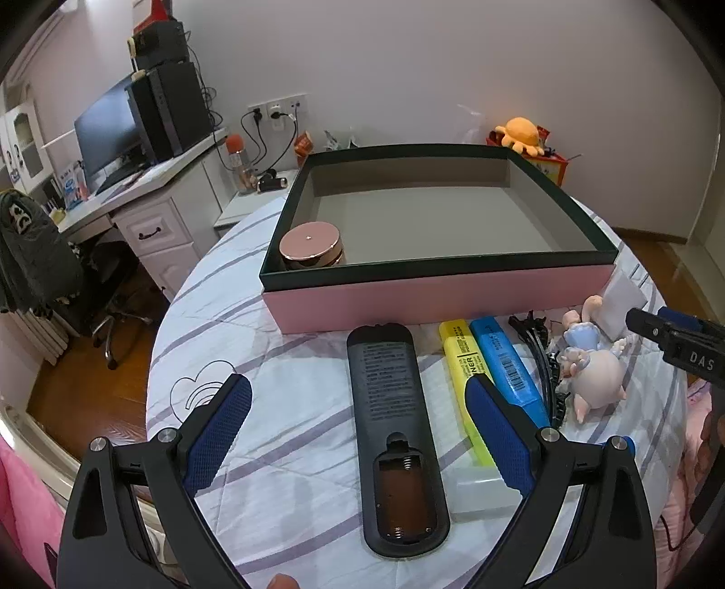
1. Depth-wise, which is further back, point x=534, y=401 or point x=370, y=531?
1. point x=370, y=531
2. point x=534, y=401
2.
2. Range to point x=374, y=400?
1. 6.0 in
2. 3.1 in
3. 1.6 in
1.
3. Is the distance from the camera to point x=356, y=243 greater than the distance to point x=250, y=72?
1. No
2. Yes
1.
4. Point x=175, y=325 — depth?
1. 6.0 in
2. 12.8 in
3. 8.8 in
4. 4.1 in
3.
